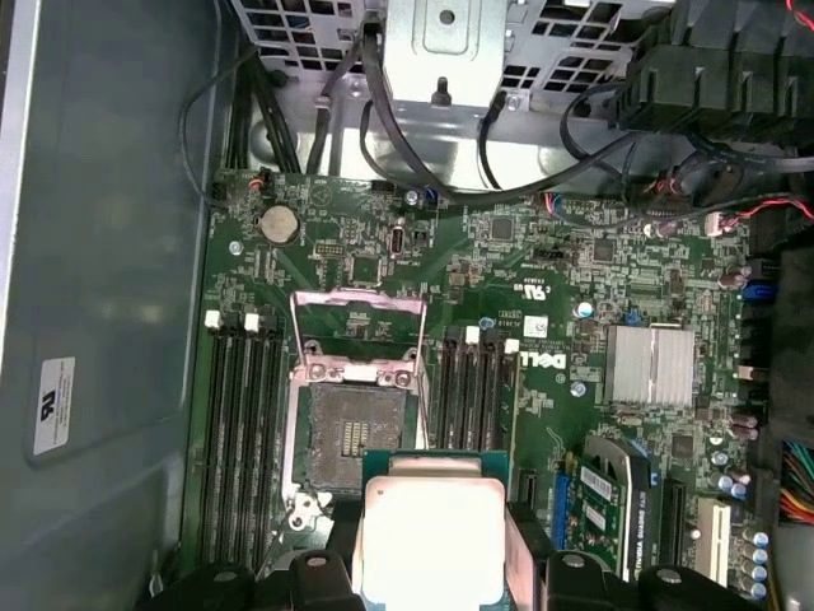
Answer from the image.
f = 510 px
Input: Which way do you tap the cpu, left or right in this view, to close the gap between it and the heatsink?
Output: right
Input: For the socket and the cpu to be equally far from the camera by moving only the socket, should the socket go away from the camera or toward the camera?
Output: toward the camera
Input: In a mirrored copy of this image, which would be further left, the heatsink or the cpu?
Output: the heatsink
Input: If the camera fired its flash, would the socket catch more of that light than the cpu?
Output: no
